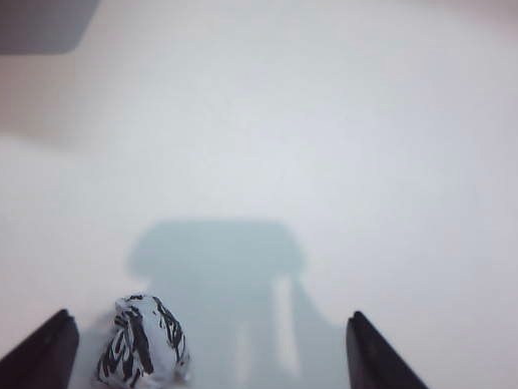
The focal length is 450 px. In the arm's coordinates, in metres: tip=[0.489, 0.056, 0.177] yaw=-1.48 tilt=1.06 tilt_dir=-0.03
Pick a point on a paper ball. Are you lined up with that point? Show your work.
Paper ball: pixel (142, 344)
Where the gripper would land if lowered straight down: (179, 363)
Gap right in the image: about -0.016 m
Gap up in the image: about 0.007 m
Image right, in the arm's axes = (cos(yaw), sin(yaw)) = (cos(-1.48), sin(-1.48)) = (0.091, -0.996)
Image up, in the arm's axes = (-sin(yaw), cos(yaw)) = (0.996, 0.091)
Move = gap right * image right + gap up * image up = -0.016 * (0.091, -0.996) + 0.007 * (0.996, 0.091) = (0.006, 0.017) m
New position = tip + move = (0.489, 0.056) + (0.006, 0.017) = (0.495, 0.073) m
Length of the move = sqrt(0.006^2 + 0.017^2) = 0.018 m
Lined up (within 0.02 m)? 0.018 < 0.02, so yes
